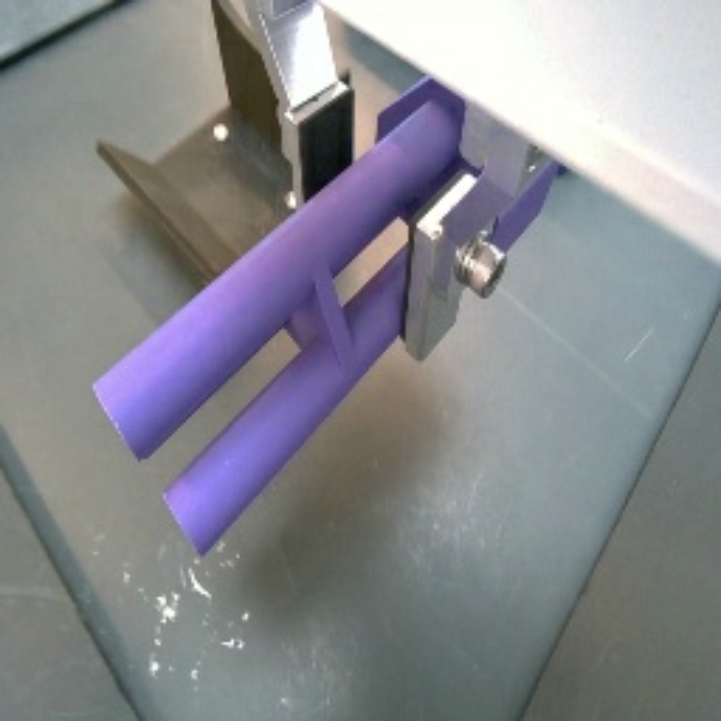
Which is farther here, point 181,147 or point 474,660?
point 181,147

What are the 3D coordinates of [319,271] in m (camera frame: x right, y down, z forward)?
(-0.008, -0.016, 0.107)

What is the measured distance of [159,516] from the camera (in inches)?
8.50

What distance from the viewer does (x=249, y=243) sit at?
0.277 m

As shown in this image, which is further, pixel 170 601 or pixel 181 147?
pixel 181 147

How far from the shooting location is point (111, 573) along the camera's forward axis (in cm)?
20.5

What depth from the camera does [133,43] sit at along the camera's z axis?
0.376 meters

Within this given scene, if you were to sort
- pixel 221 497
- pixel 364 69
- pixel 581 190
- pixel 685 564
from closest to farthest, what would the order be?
pixel 221 497 < pixel 685 564 < pixel 581 190 < pixel 364 69

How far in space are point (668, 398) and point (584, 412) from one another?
0.165 feet

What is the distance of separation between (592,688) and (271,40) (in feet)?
0.668

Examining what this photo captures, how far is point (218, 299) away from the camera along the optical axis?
9.7cm

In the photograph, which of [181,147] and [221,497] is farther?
[181,147]

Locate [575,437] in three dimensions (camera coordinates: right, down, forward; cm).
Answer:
(11.9, 3.1, 23.3)

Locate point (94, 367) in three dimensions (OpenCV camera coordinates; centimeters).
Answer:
(-14.7, 0.3, 24.9)

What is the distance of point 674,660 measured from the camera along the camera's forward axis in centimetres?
15.8

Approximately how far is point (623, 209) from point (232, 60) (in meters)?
0.281

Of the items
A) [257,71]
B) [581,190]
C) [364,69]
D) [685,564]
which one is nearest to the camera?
[685,564]

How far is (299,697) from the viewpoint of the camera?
0.186 m

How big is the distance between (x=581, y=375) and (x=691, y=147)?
219 millimetres

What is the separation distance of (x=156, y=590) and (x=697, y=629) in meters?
0.222

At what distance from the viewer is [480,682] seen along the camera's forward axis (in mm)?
188

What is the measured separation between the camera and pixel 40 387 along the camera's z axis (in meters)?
0.244
